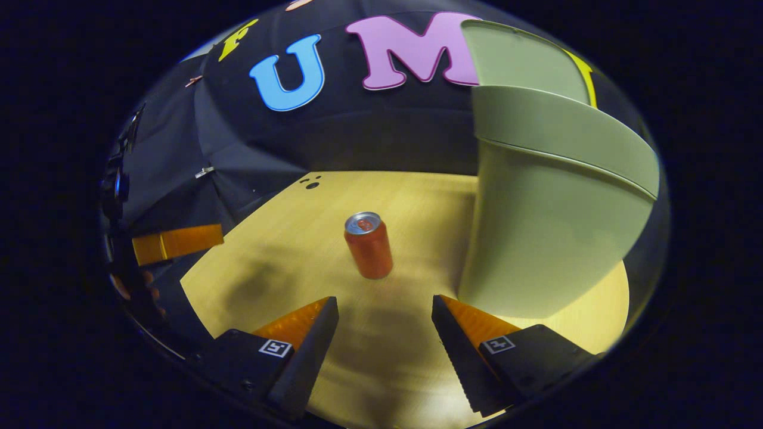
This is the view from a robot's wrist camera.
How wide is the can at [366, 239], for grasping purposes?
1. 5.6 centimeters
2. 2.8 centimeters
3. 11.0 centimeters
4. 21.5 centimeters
1.

